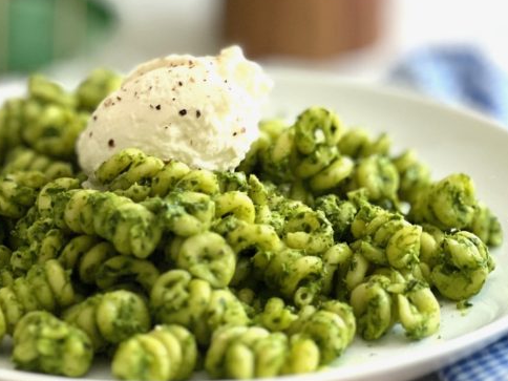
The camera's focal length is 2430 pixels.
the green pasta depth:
674mm
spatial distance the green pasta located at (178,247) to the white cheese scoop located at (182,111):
55mm
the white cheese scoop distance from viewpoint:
717mm
